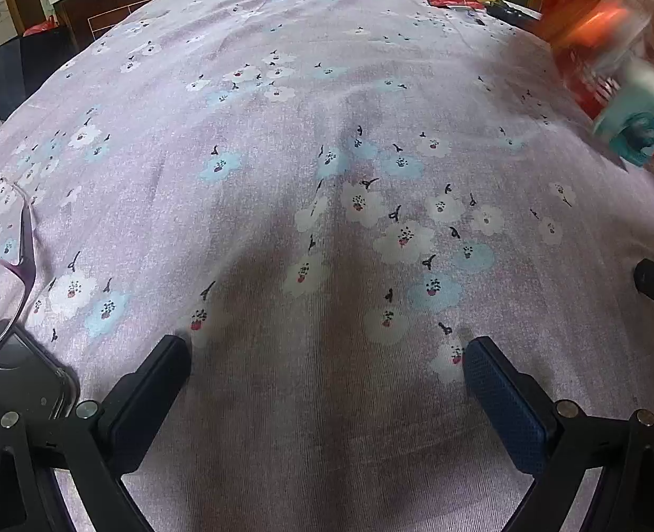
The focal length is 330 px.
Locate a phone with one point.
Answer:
[20, 387]

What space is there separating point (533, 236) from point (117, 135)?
26.9 centimetres

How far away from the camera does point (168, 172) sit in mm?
161

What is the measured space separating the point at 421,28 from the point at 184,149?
29.3 cm

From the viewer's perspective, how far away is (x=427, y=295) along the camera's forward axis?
127 millimetres

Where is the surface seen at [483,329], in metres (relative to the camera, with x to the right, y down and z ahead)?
(0.063, 0.026, 0.119)

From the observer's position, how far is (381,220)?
0.476ft

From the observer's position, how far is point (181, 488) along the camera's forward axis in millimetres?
88

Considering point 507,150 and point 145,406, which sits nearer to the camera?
point 145,406

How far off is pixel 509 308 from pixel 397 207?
7.0 centimetres

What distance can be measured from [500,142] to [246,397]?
20.2cm

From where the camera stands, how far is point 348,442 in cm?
9.9

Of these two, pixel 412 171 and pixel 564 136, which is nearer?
pixel 412 171

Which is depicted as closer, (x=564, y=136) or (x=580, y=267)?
(x=580, y=267)

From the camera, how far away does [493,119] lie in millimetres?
191

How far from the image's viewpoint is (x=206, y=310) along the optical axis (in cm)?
12.3

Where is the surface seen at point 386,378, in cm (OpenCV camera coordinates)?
(2.1, 4.0, 11.1)

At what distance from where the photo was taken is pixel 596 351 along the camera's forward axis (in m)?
0.11

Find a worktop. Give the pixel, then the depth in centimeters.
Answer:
[276, 115], 18.5 centimeters
